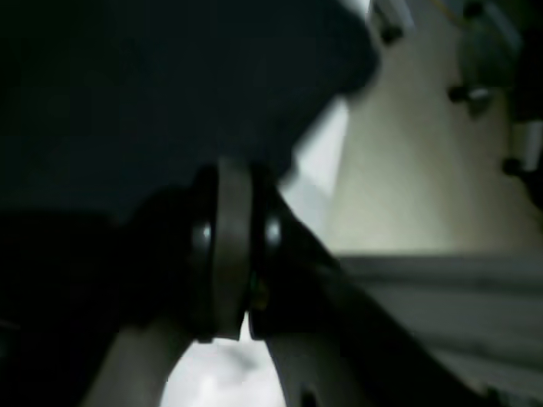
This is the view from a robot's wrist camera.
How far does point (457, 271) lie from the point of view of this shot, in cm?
I'd say 21.8 cm.
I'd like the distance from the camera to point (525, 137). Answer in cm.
Around 159.5 cm.
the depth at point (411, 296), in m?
It's 0.229 m away.
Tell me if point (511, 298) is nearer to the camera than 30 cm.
yes
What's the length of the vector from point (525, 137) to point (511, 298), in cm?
Around 163.2 cm, point to point.
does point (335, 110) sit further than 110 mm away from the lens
yes
